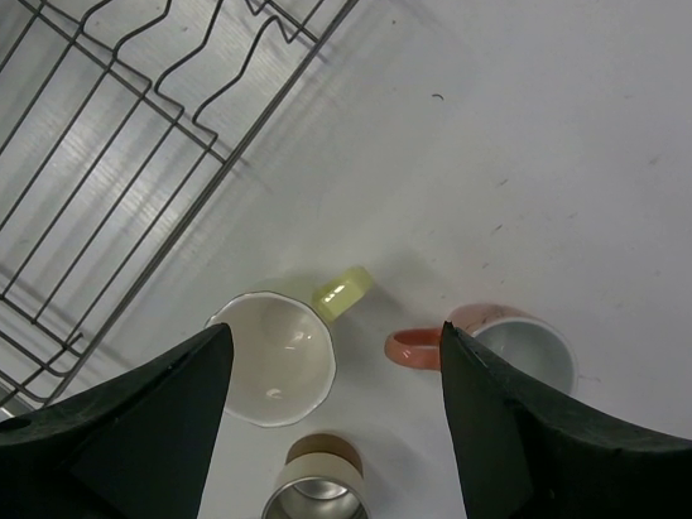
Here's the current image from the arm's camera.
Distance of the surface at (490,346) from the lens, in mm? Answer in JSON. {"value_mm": 393}
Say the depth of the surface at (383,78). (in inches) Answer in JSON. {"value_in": 15.0}
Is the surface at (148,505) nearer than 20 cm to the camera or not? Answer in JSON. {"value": true}
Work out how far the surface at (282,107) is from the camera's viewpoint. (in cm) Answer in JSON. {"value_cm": 38.3}
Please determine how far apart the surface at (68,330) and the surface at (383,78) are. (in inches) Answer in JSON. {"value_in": 12.7}
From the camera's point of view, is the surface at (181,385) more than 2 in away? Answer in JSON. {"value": true}
